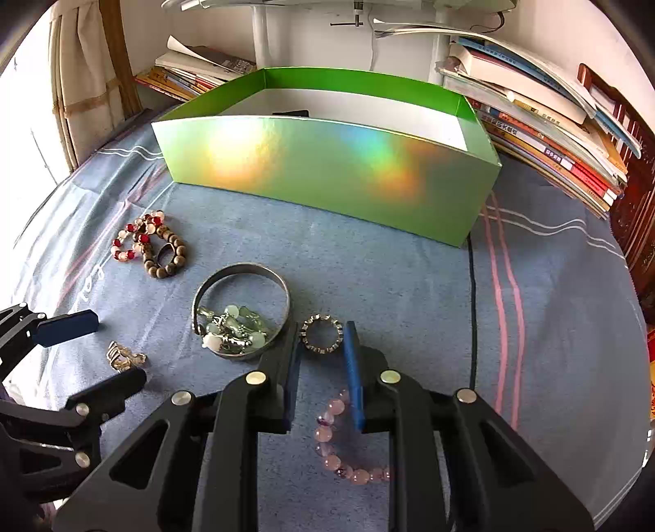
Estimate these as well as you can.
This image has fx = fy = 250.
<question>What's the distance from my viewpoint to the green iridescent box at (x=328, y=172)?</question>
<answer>15.5 centimeters</answer>
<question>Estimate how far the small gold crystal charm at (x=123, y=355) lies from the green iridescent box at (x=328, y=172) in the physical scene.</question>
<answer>17.2 centimeters</answer>
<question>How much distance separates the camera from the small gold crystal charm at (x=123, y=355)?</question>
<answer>10.6 centimeters</answer>
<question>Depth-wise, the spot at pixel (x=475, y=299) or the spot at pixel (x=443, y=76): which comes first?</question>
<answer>The spot at pixel (x=475, y=299)</answer>
